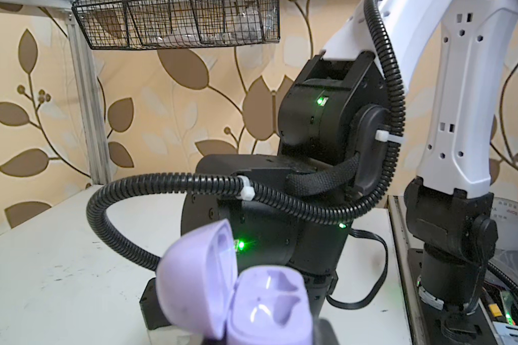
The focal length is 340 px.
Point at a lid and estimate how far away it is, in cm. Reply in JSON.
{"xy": [194, 280], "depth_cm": 7.8}
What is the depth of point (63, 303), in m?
0.452
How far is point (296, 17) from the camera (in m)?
0.701
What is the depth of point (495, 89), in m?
0.342
